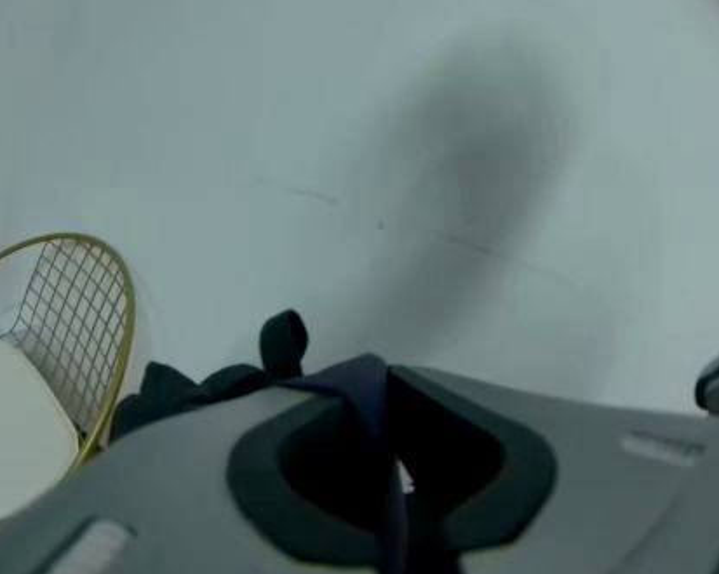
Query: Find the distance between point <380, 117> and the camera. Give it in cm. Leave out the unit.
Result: 31.2
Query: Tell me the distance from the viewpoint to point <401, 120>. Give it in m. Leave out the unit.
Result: 0.312
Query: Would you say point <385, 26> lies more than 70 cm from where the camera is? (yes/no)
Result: No.
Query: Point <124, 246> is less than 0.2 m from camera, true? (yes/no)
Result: No.
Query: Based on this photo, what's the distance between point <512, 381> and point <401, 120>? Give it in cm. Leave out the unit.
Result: 45.5
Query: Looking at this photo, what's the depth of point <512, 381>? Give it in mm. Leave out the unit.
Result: 408
